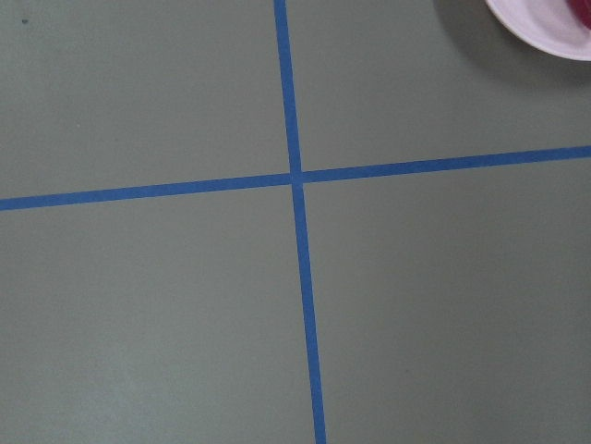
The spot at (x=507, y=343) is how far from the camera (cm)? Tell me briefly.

Looking through the camera, the spot at (x=507, y=343) is about 39.0 centimetres away.

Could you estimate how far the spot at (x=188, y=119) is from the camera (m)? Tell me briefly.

In this image, the depth of the spot at (x=188, y=119) is roughly 0.370 metres.

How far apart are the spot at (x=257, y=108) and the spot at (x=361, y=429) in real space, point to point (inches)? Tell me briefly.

The spot at (x=257, y=108) and the spot at (x=361, y=429) sit about 12.1 inches from each other.

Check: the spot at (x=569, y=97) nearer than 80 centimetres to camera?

Yes.

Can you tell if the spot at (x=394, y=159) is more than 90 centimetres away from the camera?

No.

